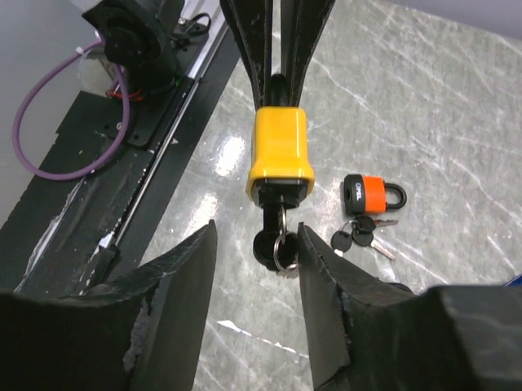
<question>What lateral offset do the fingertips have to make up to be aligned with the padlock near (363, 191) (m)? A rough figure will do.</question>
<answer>0.11 to the right</answer>
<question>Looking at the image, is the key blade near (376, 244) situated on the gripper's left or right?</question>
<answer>right</answer>
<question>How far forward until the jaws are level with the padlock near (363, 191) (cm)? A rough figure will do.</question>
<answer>15</answer>
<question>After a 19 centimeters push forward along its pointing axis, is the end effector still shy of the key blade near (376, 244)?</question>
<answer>no</answer>
